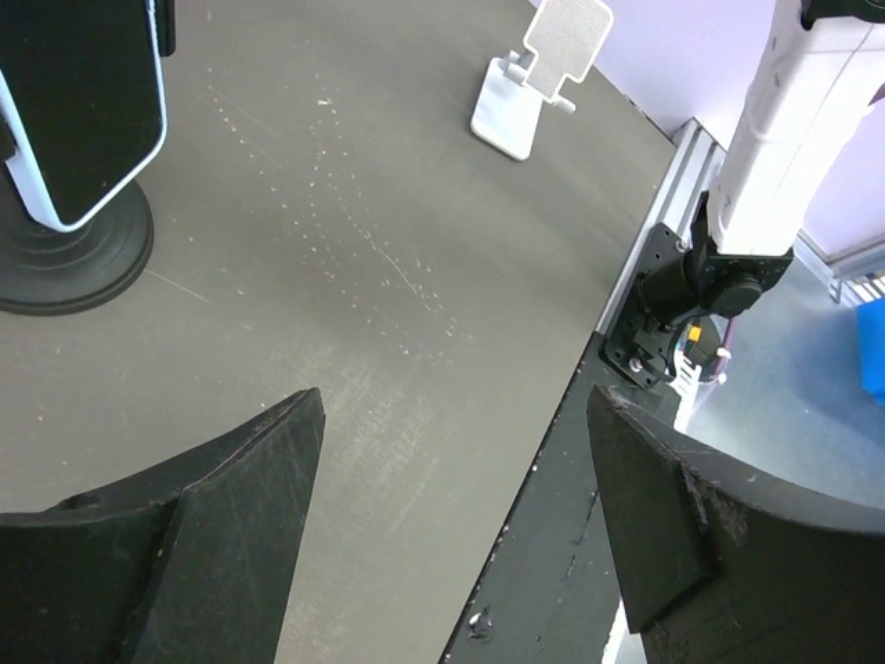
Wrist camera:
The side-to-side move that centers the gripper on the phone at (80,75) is 5.3 inches to the left.
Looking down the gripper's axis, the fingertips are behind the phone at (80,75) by 4.4 inches.
